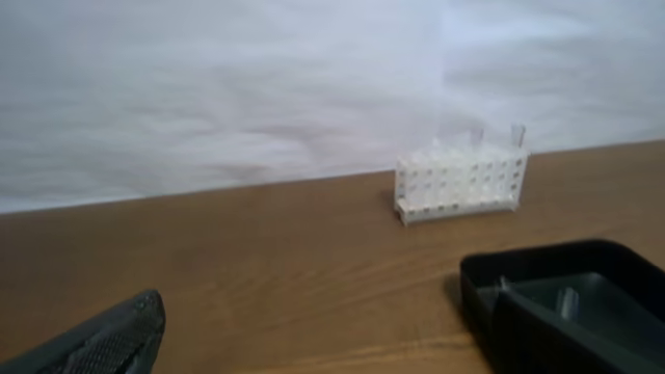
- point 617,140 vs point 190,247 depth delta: 22.2 cm
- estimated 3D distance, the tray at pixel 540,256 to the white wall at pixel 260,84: 46.4 cm
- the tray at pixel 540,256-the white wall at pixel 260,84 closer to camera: The tray
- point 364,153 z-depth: 64.0 cm
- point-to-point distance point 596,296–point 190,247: 49.0 cm
